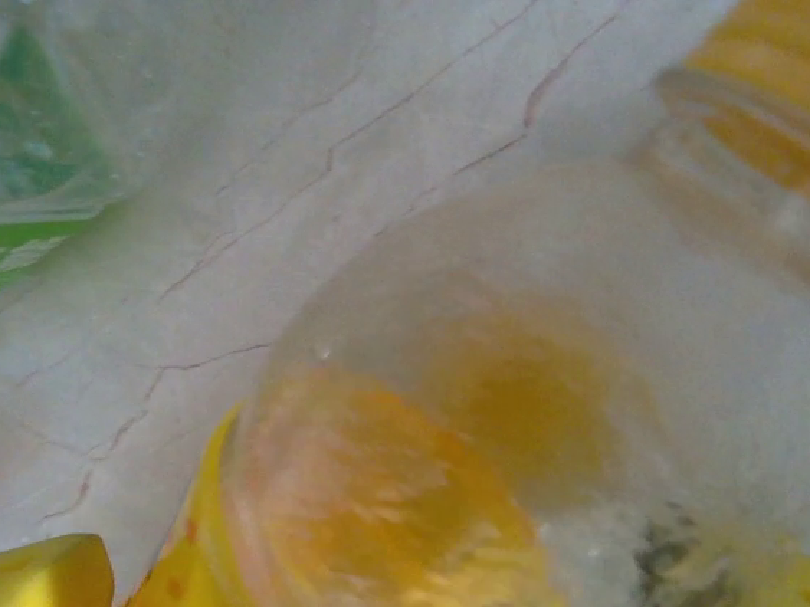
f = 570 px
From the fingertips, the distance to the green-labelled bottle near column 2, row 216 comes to 82mm.
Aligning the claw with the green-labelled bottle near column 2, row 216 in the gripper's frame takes 60mm to the left and 52mm up.
